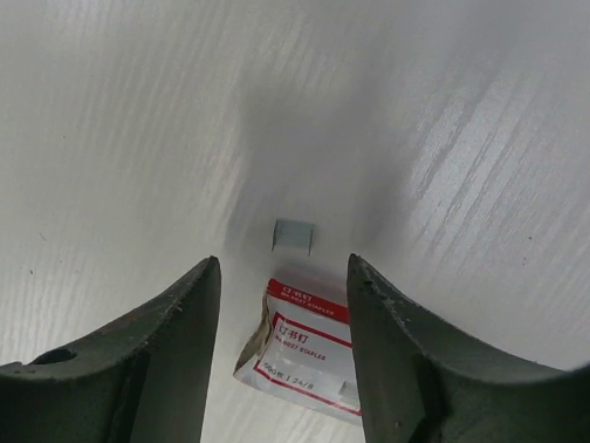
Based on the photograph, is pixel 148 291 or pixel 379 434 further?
pixel 148 291

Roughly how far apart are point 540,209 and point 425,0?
0.236ft

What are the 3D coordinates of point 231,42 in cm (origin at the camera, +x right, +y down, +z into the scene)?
(-1.9, -5.3, 13.4)

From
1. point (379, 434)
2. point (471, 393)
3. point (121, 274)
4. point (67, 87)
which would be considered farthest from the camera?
point (121, 274)

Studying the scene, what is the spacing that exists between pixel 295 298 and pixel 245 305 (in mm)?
21

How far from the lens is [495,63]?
0.13m

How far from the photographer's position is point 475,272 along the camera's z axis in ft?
0.50

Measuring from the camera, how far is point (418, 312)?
0.10 m

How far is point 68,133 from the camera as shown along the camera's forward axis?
151 millimetres

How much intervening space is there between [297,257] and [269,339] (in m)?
0.03

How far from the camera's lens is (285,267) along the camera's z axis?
6.28 inches

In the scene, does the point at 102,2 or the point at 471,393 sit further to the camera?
the point at 102,2

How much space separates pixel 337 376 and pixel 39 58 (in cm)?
14.4

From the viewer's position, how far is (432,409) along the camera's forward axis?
0.206ft

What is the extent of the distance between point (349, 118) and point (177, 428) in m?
0.09

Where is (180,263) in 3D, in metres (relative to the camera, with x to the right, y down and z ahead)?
(-0.041, 0.015, 0.164)

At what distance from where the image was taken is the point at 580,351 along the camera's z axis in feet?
0.52

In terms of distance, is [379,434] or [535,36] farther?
[535,36]

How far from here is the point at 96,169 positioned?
0.15 m

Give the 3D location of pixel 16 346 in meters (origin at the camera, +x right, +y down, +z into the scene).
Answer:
(-0.114, 0.051, 0.189)

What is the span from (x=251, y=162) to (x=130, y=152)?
41mm

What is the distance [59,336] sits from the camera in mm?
184

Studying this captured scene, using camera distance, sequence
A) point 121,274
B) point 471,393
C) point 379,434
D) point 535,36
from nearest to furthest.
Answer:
point 471,393 → point 379,434 → point 535,36 → point 121,274
